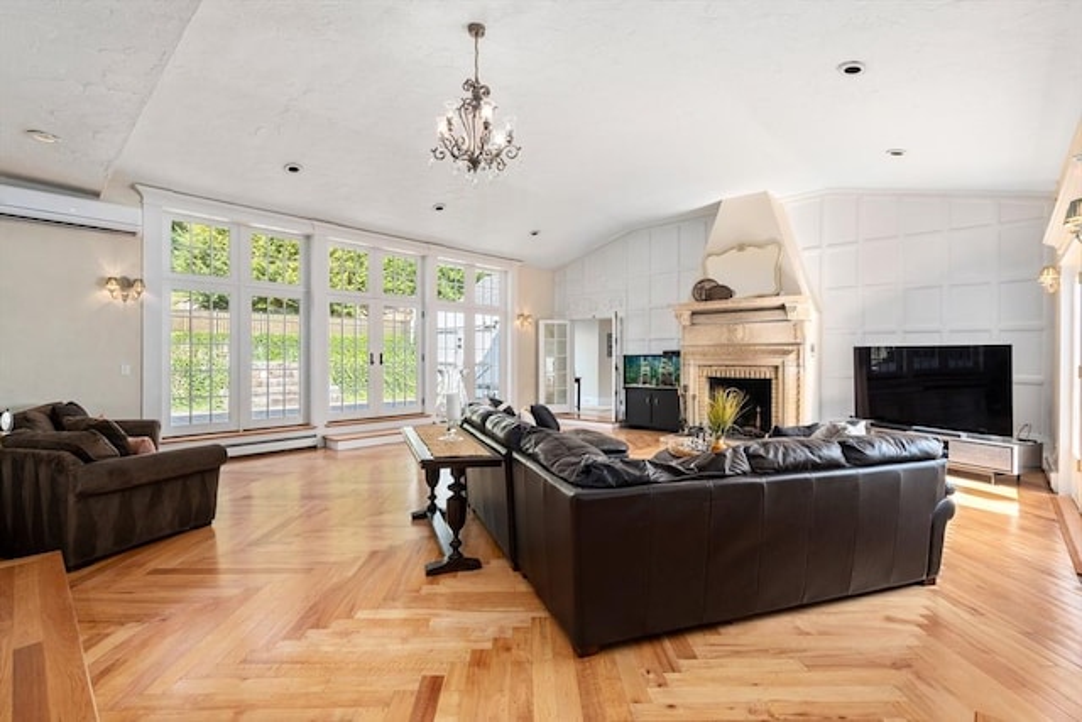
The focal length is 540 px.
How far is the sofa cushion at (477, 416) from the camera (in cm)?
398.5
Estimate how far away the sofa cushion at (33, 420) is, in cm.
417.2
